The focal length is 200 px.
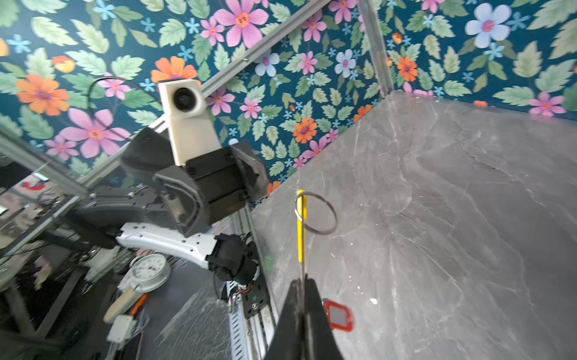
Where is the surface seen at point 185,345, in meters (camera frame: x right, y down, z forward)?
(-0.301, 0.413, 0.517)

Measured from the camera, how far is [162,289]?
0.708m

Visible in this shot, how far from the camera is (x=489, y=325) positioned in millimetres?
293

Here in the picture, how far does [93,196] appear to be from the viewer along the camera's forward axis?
1.257 ft

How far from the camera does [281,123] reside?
2.507 ft

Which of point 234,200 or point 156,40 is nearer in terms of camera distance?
point 234,200

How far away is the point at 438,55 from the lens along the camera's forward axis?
1.962ft

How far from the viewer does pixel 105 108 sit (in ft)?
1.799

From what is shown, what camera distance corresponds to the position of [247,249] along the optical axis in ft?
2.040

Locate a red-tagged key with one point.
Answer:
(339, 314)

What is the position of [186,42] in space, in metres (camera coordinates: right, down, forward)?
(-0.322, -0.343, 0.561)

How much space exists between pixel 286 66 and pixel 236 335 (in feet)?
2.417

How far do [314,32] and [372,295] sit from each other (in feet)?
2.395

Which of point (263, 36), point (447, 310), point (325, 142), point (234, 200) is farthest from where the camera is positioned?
point (325, 142)

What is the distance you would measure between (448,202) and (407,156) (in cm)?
16.9

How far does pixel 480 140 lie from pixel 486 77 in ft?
0.554

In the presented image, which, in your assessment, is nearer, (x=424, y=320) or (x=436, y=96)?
(x=424, y=320)

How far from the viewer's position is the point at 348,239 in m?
0.490

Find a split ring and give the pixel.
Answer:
[317, 213]
